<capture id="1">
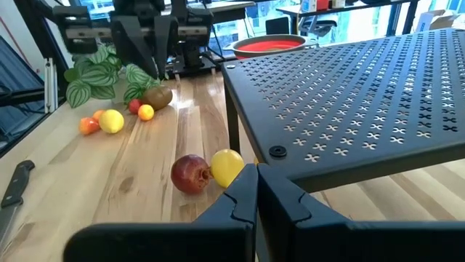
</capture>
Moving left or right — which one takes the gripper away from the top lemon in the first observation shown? right
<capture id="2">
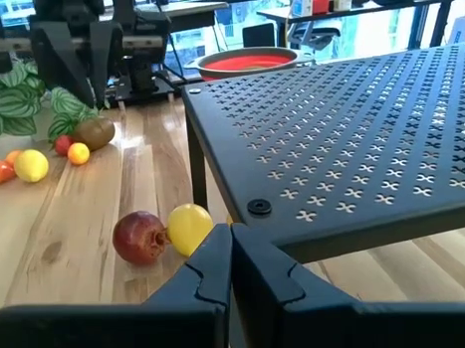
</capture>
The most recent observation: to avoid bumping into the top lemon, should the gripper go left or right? right
